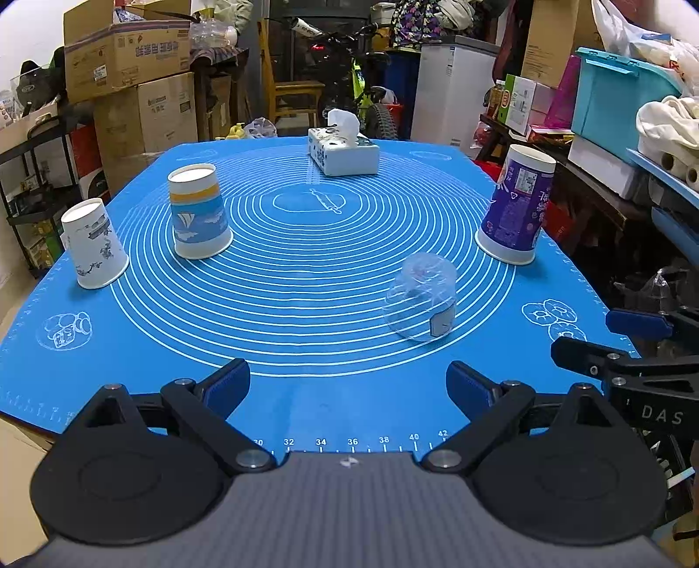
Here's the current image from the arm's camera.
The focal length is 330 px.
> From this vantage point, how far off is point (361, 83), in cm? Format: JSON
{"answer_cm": 117.1}
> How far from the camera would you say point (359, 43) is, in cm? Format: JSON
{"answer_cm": 125.3}
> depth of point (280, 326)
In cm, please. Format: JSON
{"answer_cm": 24.6}
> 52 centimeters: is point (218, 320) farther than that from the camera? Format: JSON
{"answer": false}
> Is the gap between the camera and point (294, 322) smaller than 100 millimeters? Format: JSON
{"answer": false}
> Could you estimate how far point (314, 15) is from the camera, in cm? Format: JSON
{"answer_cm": 220.2}
